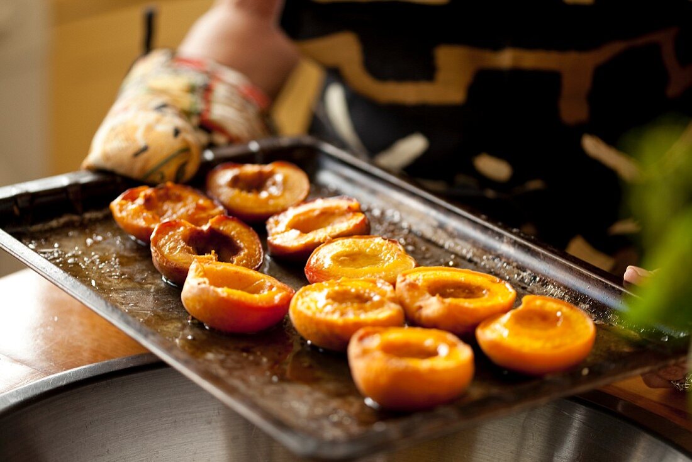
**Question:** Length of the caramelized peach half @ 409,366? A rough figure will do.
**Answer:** 66 millimeters

